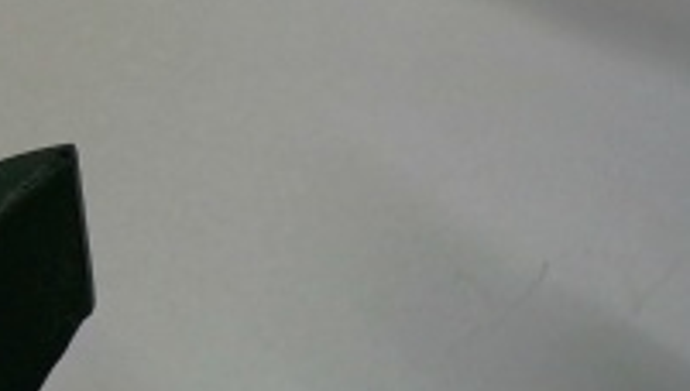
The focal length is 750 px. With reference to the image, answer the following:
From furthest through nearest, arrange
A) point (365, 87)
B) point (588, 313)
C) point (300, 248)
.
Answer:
point (365, 87), point (300, 248), point (588, 313)

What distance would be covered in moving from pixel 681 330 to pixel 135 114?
141 mm

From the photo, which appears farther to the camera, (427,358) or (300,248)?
(300,248)

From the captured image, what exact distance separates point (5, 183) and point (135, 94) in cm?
13.0

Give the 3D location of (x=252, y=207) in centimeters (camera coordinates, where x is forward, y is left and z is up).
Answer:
(17.5, 2.1, -0.2)

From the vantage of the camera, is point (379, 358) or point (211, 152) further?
point (211, 152)

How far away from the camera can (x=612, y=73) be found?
172 mm

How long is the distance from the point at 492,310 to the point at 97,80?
0.129m

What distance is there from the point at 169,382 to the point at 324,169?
2.23 inches

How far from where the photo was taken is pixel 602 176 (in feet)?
0.519

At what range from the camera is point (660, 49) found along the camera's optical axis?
0.172 m

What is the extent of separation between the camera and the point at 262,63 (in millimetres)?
200

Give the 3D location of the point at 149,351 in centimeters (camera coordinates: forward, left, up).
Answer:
(16.2, 4.0, -3.2)

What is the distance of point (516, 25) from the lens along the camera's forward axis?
0.612 feet

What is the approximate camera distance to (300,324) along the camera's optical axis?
157 millimetres

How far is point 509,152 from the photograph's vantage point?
0.167 meters

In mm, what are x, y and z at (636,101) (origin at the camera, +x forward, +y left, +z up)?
(166, -67, 22)

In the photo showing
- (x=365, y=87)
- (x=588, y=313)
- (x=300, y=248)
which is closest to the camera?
(x=588, y=313)

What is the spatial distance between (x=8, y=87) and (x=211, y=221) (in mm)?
87

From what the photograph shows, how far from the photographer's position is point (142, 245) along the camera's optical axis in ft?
0.580

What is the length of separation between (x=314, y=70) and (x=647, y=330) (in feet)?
0.337

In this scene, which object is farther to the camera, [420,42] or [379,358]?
[420,42]

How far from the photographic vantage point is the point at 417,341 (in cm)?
14.9
